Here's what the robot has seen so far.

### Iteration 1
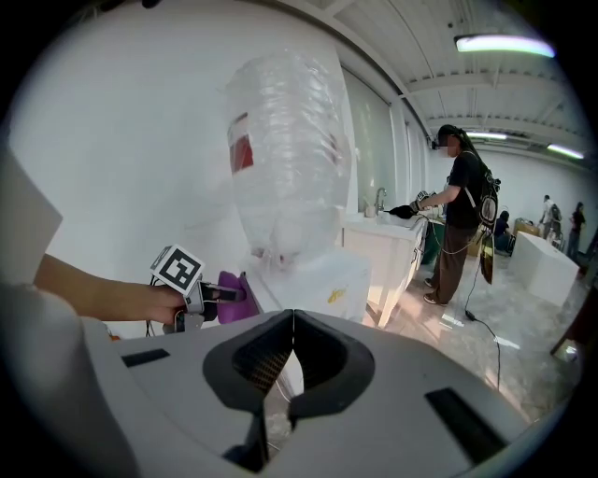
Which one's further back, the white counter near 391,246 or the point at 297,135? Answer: The white counter near 391,246.
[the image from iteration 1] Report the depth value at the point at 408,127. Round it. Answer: About 74 inches.
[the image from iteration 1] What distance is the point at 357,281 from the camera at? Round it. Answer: About 12 inches.

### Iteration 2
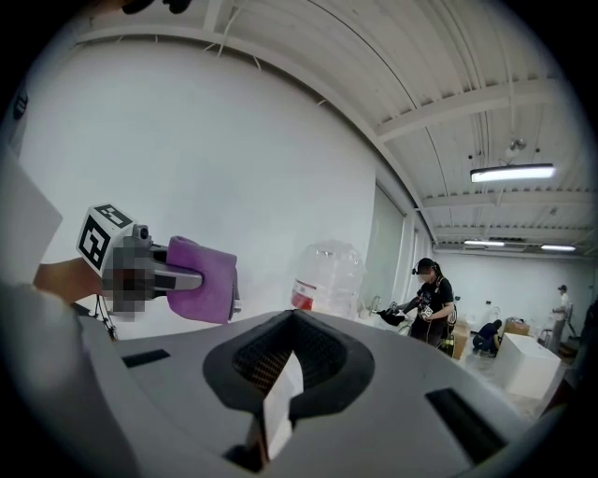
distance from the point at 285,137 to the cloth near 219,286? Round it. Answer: About 41 inches.
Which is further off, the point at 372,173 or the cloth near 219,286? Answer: The point at 372,173.
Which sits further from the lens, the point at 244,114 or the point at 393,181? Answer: The point at 393,181.
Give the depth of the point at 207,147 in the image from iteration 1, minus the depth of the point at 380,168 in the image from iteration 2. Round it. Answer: -43 inches.
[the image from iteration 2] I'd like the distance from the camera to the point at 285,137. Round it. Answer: About 35 inches.
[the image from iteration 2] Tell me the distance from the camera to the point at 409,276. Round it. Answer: About 88 inches.
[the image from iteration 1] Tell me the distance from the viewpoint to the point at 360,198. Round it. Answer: About 44 inches.
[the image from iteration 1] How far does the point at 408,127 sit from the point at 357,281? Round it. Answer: About 134 inches.
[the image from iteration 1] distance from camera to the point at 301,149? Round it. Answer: About 8 inches.
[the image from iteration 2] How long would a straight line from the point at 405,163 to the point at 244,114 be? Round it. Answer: About 80 inches.
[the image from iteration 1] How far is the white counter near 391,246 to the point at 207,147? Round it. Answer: About 43 inches.
